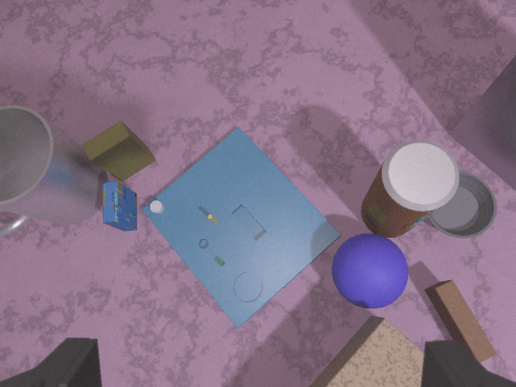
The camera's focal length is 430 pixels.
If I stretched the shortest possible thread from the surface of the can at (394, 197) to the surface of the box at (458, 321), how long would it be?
5.4 centimeters
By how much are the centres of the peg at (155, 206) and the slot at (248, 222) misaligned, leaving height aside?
9.7 centimeters
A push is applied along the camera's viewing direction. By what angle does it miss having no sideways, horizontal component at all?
16 degrees
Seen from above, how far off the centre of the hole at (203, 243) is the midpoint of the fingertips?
11.9 centimeters
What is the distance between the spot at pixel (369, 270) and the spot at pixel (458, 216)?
12.6 centimeters
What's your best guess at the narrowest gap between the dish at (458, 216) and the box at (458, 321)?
4.0 centimeters
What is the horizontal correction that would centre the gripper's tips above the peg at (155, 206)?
18.2 centimeters
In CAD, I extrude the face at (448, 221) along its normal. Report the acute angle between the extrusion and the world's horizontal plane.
90 degrees
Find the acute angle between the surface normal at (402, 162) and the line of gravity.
0 degrees
